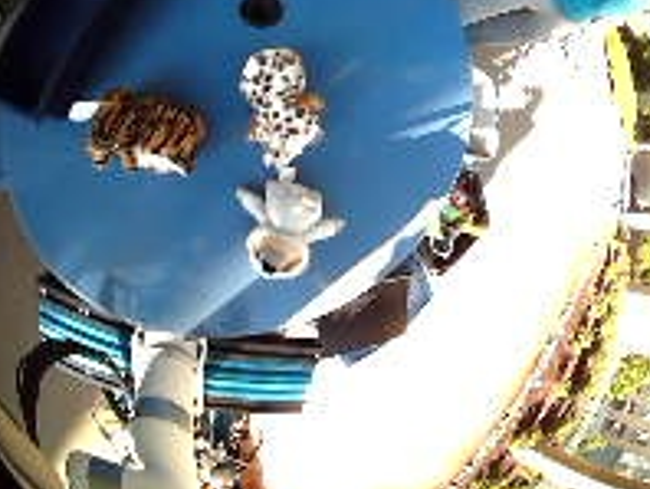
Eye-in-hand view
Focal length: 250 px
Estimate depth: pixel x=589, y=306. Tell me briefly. Pixel x=589, y=306 sits 356.8 cm from the camera.
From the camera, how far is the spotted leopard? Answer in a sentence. Relative to the camera, the spotted leopard sits at a depth of 28.5 cm.
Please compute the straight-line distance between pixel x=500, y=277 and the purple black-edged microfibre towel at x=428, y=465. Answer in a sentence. I can't answer that: there isn't a purple black-edged microfibre towel in the photo.
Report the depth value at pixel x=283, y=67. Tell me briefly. The picture puts pixel x=283, y=67 at a depth of 27.4 cm.
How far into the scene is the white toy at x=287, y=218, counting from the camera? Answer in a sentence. The picture puts the white toy at x=287, y=218 at a depth of 33.9 cm.
